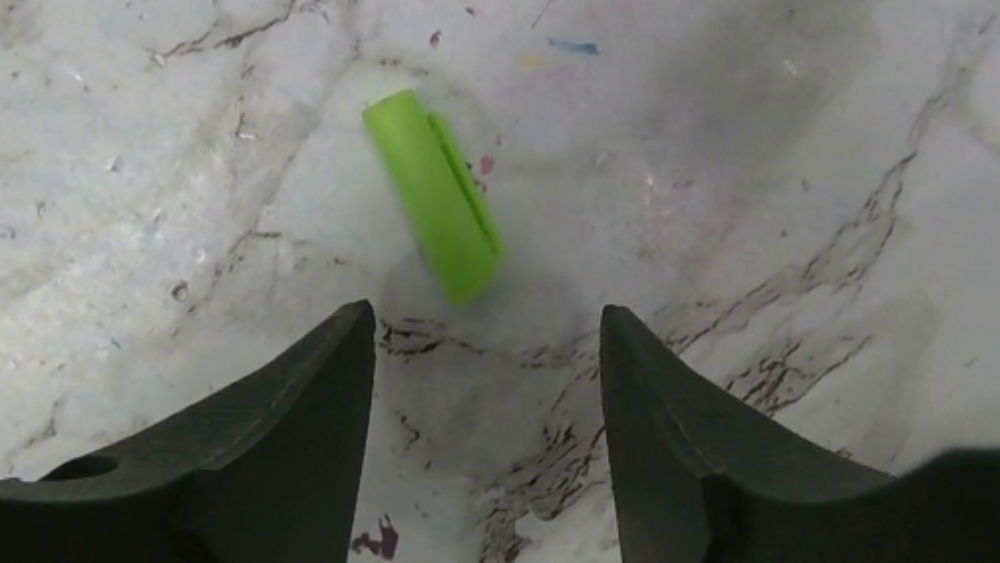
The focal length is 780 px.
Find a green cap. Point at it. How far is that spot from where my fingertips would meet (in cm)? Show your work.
Where the fingertips would meet: pixel (486, 323), depth ≈ 14.9 cm
Green cap: pixel (450, 215), depth ≈ 15.7 cm
Forward = object depth - fingertip depth = 15.7 - 14.9 = 0.8 cm
Right of the fingertips ≈ -0.8 cm
Down from the fingertips ≈ -2.1 cm
Distance = √(forward² + right² + down²) = √(0.8² + (-0.8)² + (-2.1)²) = 2.4 cm
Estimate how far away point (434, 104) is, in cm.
15.6
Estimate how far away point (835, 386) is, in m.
0.175
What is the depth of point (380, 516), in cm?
16.7
